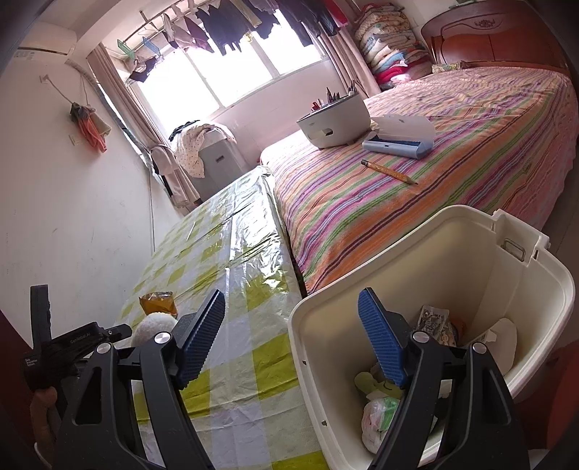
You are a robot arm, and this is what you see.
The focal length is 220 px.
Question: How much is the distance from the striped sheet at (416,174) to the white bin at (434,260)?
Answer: 142 mm.

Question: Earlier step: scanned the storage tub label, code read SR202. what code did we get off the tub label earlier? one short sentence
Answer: The tub label code was SR202.

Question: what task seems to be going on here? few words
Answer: Moving items to or from a tub

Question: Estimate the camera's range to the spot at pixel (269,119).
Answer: 2381 mm.

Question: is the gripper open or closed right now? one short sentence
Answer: The gripper is open.

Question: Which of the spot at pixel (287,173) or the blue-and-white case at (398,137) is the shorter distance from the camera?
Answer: The blue-and-white case at (398,137).

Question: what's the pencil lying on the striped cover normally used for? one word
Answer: Writing

